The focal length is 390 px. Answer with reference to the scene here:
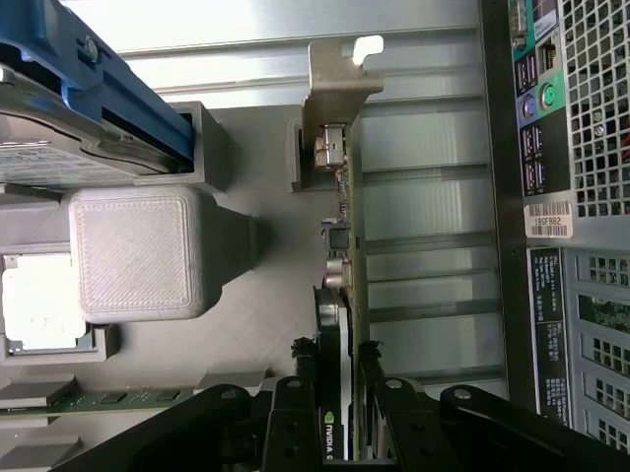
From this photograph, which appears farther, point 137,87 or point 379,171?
point 379,171

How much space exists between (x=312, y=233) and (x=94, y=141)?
0.125m

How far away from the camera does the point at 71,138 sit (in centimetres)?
11.3

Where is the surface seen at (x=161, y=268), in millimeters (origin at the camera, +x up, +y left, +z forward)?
(-7, 32, 79)

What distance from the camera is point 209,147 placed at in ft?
0.617

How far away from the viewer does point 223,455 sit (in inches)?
3.80

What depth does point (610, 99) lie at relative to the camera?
0.148 m

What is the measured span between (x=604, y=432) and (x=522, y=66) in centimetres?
18.9

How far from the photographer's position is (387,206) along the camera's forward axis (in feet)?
0.743

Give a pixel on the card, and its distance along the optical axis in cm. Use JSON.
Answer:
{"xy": [346, 245], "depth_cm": 15.3}

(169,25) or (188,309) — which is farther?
(169,25)

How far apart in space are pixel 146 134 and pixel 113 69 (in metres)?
0.030

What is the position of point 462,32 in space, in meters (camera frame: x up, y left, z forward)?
(0.118, -0.086, 0.225)

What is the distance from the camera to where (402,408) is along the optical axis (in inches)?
3.68

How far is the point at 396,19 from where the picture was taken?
0.739 feet

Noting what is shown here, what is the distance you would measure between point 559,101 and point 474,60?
0.067m

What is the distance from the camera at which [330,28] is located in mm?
226
